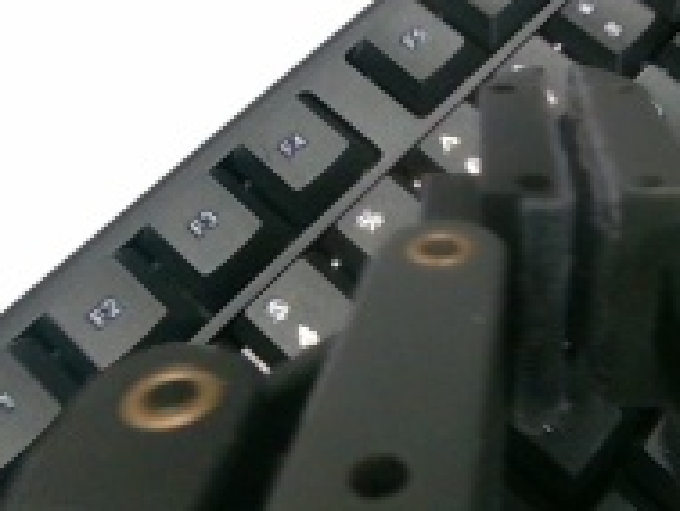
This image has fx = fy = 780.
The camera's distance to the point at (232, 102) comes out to 16.2 centimeters.
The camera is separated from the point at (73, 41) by 17.3 centimeters.
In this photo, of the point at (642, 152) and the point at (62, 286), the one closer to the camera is the point at (642, 152).
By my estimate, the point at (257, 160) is 13.1 centimeters from the camera.
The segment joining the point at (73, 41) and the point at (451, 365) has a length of 13.7 centimeters.
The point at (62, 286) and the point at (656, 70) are 10.2 centimeters apart.
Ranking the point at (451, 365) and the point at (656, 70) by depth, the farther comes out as the point at (656, 70).
